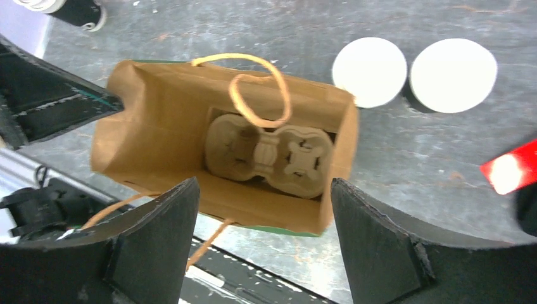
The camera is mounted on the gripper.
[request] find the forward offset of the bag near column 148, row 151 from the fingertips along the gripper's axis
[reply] 11.0 centimetres.
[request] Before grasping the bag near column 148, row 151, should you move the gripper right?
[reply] No.
